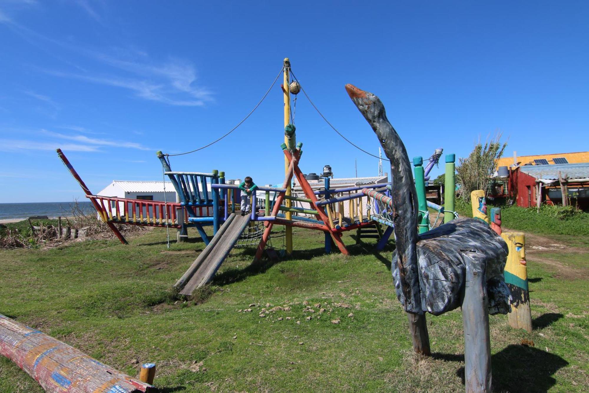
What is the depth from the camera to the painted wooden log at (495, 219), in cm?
482.4
